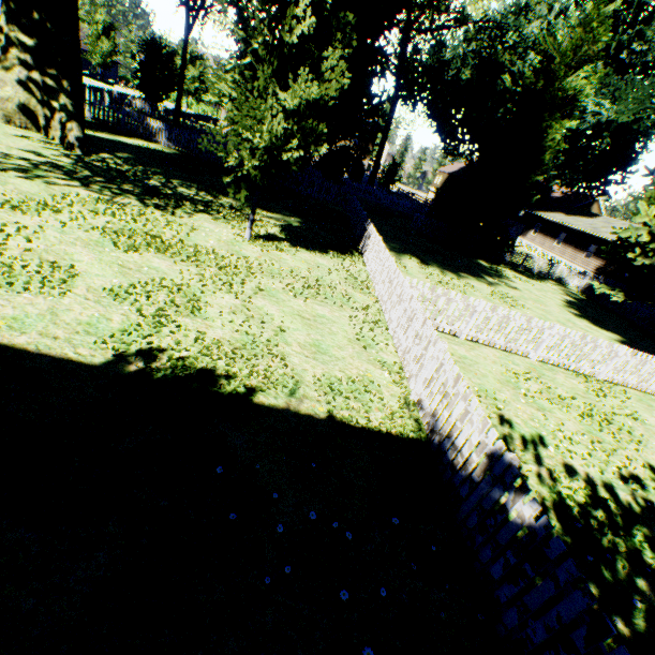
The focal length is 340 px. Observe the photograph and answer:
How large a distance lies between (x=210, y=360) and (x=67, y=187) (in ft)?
31.3

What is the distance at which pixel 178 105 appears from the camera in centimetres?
2861

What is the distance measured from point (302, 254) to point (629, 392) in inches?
460

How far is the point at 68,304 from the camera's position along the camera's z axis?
18.9 ft

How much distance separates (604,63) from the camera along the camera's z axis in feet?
117

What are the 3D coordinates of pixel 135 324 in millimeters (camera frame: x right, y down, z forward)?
(-3270, -57, 5904)

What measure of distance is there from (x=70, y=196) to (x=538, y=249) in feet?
154

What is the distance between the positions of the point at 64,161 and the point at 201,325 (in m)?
11.3

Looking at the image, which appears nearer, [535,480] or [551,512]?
[551,512]

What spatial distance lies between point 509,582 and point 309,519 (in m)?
2.14

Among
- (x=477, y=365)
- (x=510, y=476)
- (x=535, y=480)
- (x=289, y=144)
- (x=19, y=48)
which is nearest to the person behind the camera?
(x=510, y=476)

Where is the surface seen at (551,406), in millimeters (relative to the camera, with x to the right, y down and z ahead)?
(5456, 1926, 8280)

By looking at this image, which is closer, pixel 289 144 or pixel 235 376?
pixel 235 376

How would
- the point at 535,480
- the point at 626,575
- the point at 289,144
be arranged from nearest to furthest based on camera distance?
the point at 626,575
the point at 535,480
the point at 289,144

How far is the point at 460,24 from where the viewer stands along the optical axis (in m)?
29.1

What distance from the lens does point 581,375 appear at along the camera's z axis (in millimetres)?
10646

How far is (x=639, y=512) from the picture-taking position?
232 inches

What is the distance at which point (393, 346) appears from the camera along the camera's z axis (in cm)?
829

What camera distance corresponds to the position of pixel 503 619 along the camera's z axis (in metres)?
3.42

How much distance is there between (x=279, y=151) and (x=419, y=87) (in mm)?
36169

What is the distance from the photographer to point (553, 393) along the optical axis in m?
8.94

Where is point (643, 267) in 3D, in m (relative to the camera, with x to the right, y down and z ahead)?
(15.67, -2.98, 16.73)

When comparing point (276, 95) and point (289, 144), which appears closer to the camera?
point (276, 95)
